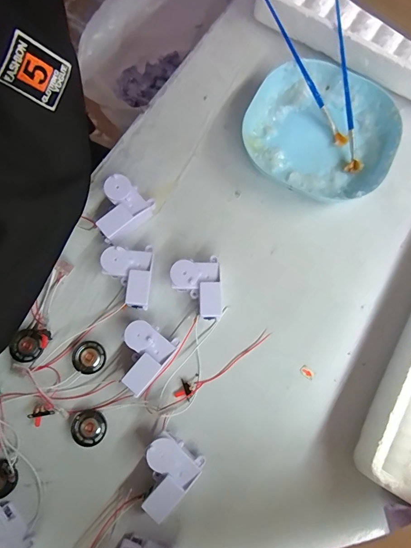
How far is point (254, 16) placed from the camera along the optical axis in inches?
14.01

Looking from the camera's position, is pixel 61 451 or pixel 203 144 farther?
pixel 203 144

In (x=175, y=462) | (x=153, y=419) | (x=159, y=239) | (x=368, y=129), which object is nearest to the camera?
(x=175, y=462)

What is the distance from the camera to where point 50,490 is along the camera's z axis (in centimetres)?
24.4

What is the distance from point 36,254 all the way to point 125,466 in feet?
0.60

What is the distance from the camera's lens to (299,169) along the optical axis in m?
0.32

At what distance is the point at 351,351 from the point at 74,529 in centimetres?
25.3

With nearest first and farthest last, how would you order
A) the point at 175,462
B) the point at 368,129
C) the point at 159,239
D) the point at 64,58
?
the point at 64,58 → the point at 175,462 → the point at 159,239 → the point at 368,129

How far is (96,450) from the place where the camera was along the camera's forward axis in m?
0.26

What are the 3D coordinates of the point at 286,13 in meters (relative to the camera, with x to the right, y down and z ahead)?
(0.078, -0.253, 0.335)

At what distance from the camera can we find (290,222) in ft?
1.00

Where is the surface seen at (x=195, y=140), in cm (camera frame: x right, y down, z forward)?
(-0.9, -12.7, 32.4)

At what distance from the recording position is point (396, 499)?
0.800ft

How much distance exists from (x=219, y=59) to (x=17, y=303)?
303 mm

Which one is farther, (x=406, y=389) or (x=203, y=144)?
(x=203, y=144)

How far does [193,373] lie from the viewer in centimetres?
27.1

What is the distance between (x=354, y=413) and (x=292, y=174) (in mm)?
211

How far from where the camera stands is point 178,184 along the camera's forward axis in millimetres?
312

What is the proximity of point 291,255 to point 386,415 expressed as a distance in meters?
0.14

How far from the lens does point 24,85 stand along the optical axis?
209 millimetres

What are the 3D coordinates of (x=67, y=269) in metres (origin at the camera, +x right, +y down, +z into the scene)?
(-0.118, -0.004, 0.284)

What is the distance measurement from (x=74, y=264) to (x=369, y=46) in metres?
0.33

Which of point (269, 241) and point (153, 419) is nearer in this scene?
point (153, 419)
